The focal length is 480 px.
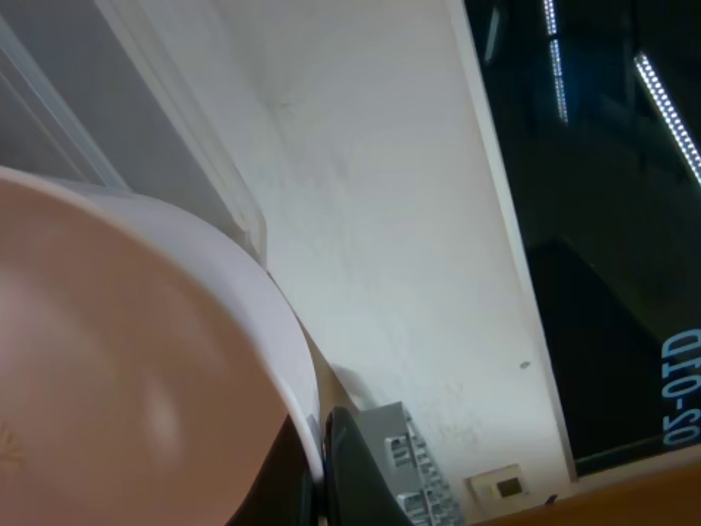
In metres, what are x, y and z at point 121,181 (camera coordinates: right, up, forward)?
(-0.198, 0.070, 0.398)

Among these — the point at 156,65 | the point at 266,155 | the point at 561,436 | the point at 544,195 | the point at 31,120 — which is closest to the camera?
the point at 31,120

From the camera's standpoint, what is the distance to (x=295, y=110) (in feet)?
1.95

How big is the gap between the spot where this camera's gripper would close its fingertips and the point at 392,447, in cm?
73.2

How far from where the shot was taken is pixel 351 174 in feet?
2.15

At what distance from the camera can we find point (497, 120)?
64.9cm

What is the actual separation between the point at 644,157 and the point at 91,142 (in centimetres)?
73.6

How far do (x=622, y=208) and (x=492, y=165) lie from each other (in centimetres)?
24.5

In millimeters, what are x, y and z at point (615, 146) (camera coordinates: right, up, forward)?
(382, 168, 704)

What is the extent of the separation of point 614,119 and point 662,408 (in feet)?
2.47

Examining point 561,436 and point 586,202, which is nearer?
point 586,202

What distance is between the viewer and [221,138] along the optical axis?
0.60m

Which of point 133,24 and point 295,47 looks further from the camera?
point 295,47

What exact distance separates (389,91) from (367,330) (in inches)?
15.89

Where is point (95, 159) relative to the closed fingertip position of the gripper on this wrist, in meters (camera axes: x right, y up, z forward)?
(-0.204, 0.119, 0.284)

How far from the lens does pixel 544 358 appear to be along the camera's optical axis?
3.057ft

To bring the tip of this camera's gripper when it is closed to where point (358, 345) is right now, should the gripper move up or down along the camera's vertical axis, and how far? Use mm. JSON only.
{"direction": "down", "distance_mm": 112}

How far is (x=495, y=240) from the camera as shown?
29.67 inches

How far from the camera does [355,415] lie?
2.911 ft

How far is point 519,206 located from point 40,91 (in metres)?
0.63

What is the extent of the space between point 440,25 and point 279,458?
0.60 meters

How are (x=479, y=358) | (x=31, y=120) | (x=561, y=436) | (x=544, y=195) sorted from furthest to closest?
(x=561, y=436)
(x=479, y=358)
(x=544, y=195)
(x=31, y=120)

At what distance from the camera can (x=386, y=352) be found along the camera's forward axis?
0.86 m

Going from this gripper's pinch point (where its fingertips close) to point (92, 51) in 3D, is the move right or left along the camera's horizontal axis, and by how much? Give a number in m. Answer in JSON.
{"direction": "left", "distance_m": 0.188}

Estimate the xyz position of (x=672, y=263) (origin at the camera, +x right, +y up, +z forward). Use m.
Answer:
(0.559, -0.001, 0.850)

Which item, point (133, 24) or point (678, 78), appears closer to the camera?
point (133, 24)

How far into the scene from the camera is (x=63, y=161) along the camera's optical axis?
343mm
